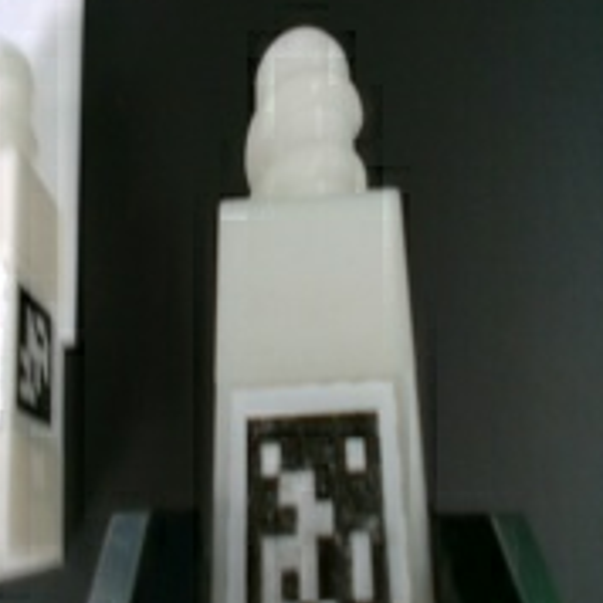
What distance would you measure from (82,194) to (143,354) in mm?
42

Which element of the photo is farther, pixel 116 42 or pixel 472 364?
pixel 116 42

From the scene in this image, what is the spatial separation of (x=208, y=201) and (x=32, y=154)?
0.180 ft

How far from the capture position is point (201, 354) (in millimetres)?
167

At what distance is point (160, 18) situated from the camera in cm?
19.9

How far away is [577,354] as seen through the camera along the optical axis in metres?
0.16

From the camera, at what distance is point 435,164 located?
0.18 metres

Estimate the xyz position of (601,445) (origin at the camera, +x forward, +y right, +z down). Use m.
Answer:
(0.156, 0.085, 0.023)

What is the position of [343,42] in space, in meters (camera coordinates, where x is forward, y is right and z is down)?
(0.192, 0.015, -0.053)

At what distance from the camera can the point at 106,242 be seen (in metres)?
0.18

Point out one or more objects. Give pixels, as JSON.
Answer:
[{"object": "leg", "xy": [313, 303]}]

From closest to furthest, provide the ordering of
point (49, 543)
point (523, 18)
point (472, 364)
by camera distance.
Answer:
point (49, 543) → point (472, 364) → point (523, 18)

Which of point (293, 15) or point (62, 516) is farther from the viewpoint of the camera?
point (293, 15)

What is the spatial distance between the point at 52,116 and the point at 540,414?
170 mm

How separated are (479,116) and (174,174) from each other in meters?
0.10

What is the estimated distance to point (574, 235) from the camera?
0.17 metres

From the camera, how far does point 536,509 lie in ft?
0.50

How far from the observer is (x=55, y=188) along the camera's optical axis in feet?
0.60
